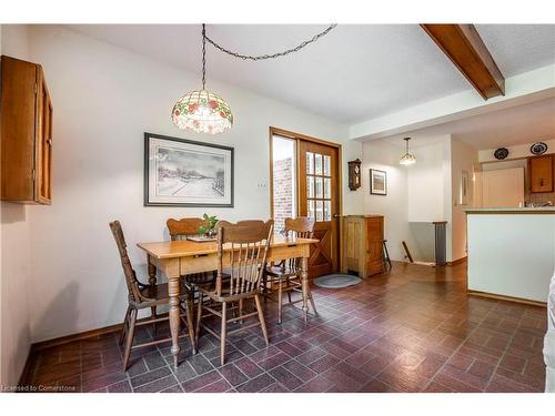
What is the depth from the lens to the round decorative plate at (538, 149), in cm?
554.3
